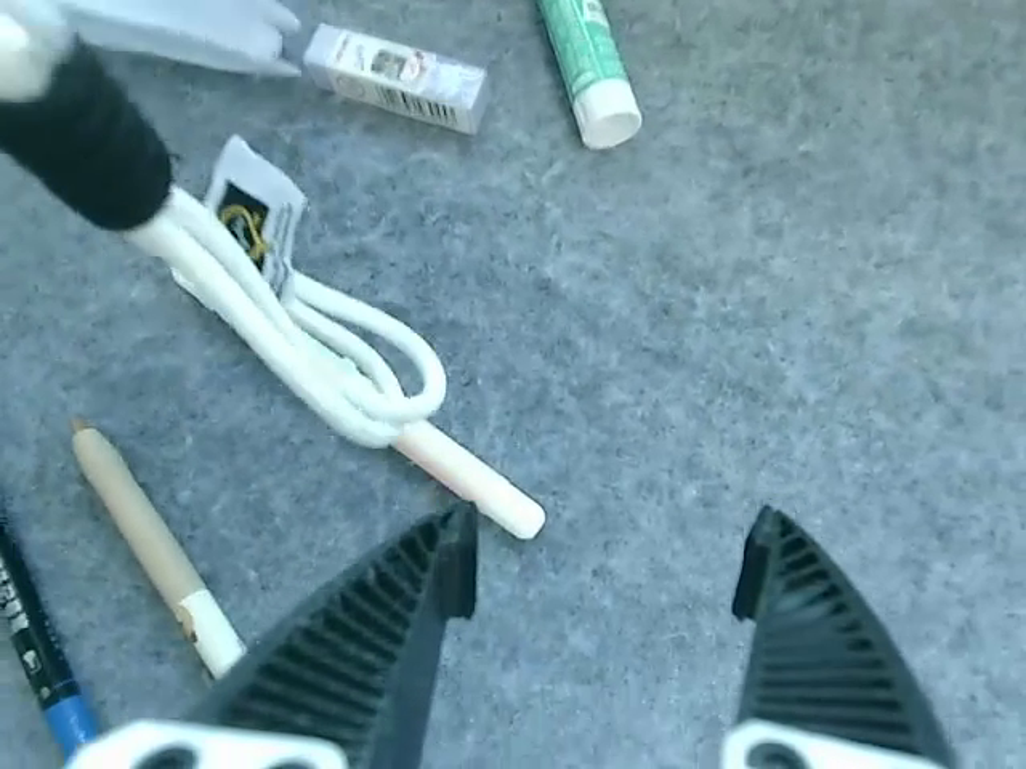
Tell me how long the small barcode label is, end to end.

6.2 centimeters

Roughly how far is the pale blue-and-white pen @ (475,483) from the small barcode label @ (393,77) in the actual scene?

13.3 centimeters

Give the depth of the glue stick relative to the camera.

23.0 centimeters

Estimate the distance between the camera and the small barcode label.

23.4 centimeters

